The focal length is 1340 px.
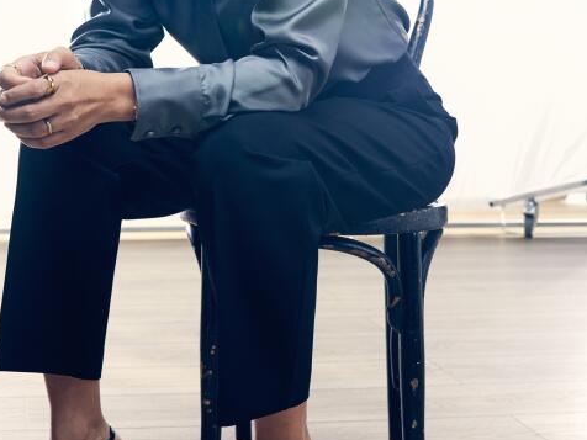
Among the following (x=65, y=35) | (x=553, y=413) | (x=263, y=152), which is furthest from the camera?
(x=65, y=35)

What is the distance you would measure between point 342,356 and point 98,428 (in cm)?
95

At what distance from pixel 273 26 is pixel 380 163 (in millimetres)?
187

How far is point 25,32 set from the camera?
3644 mm

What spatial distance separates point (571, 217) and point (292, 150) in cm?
307

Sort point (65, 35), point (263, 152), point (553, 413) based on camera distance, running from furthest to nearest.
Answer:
point (65, 35) > point (553, 413) > point (263, 152)

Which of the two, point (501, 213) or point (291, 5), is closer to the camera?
point (291, 5)

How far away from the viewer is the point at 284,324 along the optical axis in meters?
1.31

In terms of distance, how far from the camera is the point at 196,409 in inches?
79.8

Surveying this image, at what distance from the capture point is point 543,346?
248 centimetres

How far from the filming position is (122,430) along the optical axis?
1.91 m

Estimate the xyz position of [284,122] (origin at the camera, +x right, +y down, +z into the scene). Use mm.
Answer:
(-10, -99, 1365)

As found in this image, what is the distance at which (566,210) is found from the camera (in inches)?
178

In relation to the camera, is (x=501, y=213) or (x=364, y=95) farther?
(x=501, y=213)

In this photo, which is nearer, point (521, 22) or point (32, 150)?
point (32, 150)

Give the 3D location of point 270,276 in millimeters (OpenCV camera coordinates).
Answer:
(-23, 54, 1305)

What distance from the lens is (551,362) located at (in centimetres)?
236

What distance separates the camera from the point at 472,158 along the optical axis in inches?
157

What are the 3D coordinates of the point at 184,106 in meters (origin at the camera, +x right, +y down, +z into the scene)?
(-0.11, -0.11, 1.34)

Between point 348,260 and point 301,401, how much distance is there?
6.82 feet

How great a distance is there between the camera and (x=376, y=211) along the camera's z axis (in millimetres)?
1453

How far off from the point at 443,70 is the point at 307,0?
2562 mm

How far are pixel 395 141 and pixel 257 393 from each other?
329 mm
